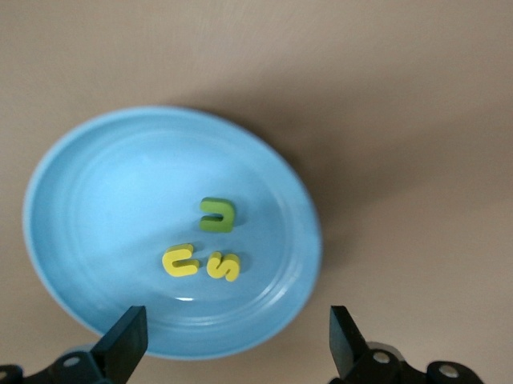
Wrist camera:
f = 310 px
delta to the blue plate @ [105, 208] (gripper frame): left: 0.10 m, up: 0.05 m and forward: 0.06 m
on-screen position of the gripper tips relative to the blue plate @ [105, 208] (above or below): below
